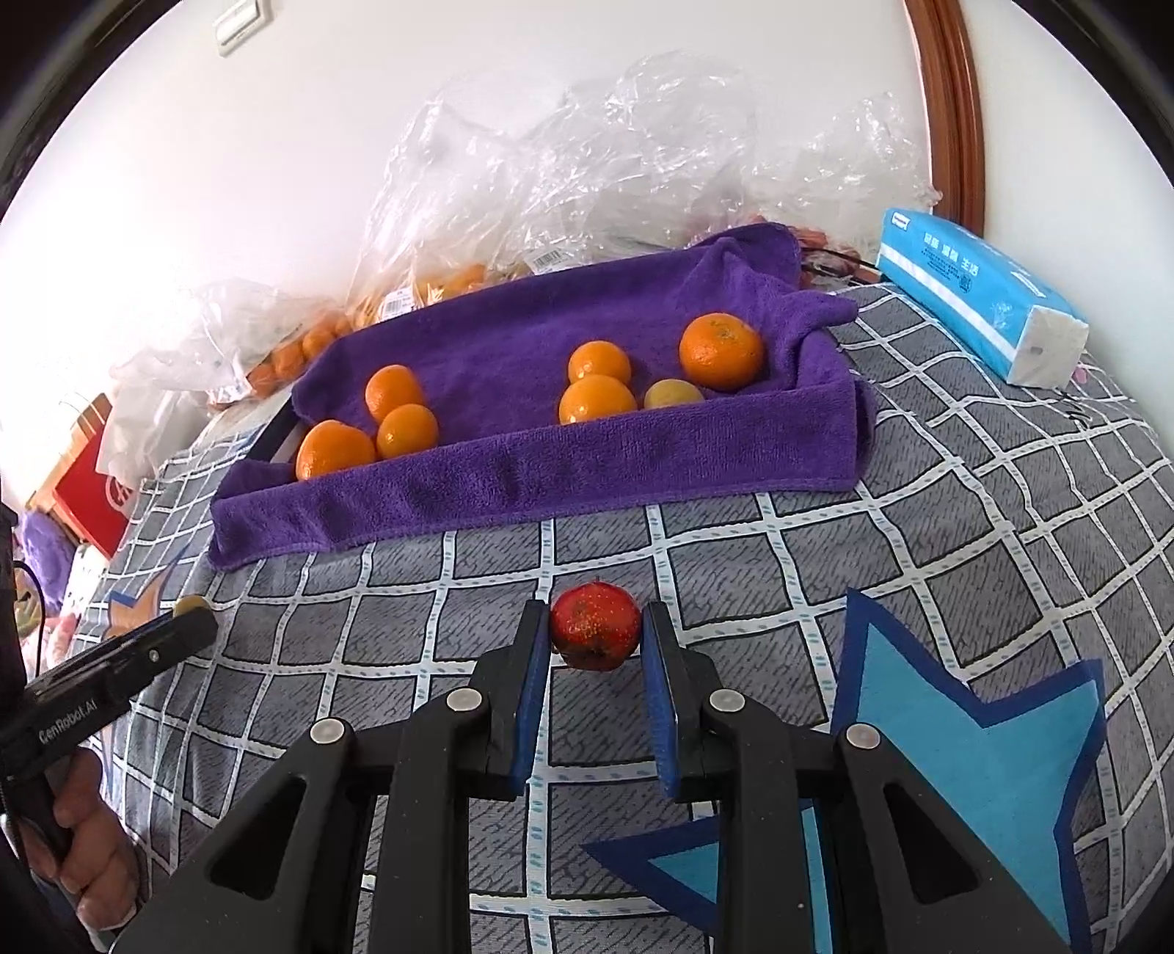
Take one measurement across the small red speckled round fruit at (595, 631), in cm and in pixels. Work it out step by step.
True span ≈ 2.4 cm
Edge pixels: (595, 580), (595, 671)
Span in pixels = 671 - 580 = 91 px
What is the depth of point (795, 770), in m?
0.061
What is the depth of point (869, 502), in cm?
15.1
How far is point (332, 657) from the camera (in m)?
0.149
